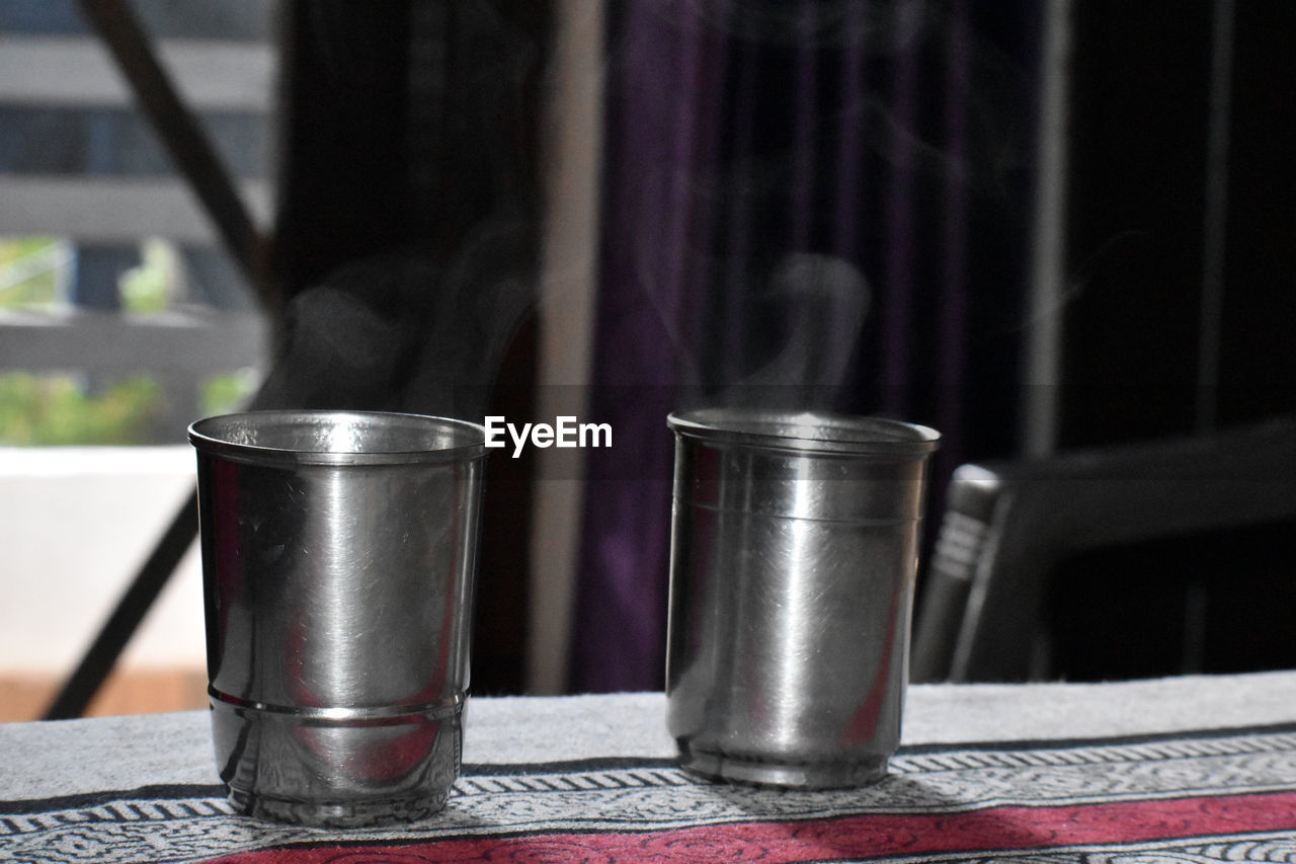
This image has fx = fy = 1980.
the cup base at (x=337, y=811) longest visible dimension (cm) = 5.7
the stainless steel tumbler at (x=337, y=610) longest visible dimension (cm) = 10.7
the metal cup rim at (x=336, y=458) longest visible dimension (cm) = 7.7
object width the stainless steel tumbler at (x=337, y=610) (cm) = 6.8
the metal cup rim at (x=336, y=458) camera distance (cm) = 50.4
